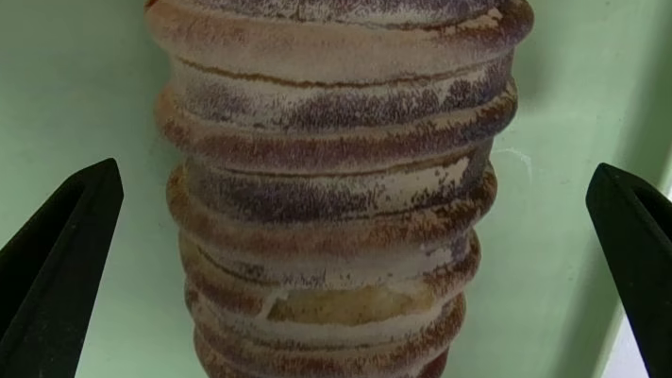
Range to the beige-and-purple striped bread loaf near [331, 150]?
10.2 cm
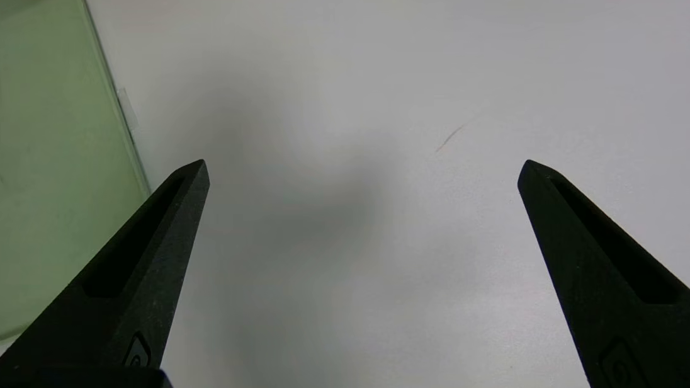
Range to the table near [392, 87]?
27.1 cm
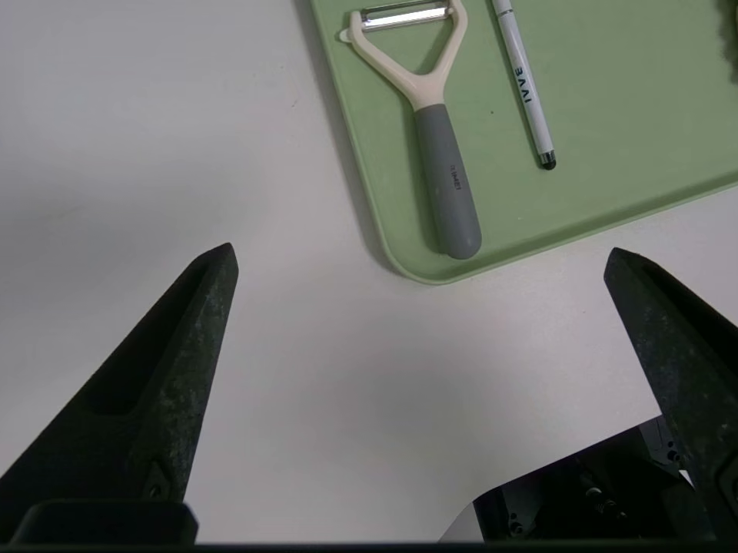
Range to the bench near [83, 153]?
25.0 cm
